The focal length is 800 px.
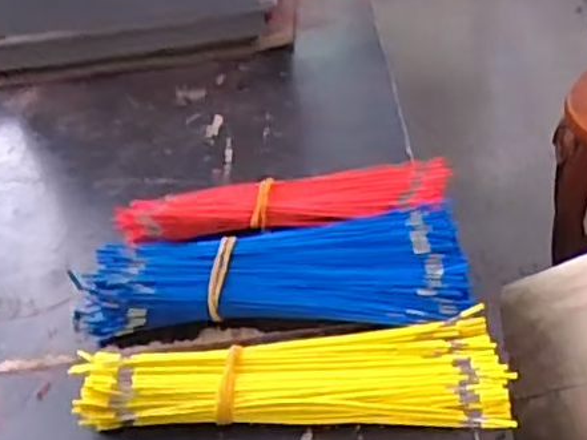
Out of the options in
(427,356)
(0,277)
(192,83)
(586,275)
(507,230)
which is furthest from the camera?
(507,230)

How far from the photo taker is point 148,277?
517 mm

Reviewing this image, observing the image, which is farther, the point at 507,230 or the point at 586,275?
the point at 507,230

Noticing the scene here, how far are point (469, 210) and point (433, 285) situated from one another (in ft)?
3.246

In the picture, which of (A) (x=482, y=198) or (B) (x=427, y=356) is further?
(A) (x=482, y=198)

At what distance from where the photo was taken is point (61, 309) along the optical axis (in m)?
0.554

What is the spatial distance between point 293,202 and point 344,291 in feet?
0.379

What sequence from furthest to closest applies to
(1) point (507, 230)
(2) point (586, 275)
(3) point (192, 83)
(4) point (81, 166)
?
1. (1) point (507, 230)
2. (3) point (192, 83)
3. (4) point (81, 166)
4. (2) point (586, 275)

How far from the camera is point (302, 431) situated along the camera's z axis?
433mm

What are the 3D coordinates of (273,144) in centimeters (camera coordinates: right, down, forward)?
(-1.6, -6.5, 69.2)

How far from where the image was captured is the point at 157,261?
0.526 metres

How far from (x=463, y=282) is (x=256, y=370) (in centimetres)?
13.6

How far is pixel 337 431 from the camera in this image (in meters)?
0.429

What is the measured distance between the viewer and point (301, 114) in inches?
28.46

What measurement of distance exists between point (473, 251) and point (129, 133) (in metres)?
0.829

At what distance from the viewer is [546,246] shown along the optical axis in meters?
1.419

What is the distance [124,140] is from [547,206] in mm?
945

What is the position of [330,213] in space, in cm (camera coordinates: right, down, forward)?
(2.8, -0.5, 58.1)

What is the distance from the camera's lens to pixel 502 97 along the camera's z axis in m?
1.679

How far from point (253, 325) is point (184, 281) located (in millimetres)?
52

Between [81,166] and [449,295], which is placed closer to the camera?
[449,295]

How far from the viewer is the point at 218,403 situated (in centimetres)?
44.2

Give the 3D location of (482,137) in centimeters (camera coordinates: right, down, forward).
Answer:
(38.6, -16.9, 160.3)
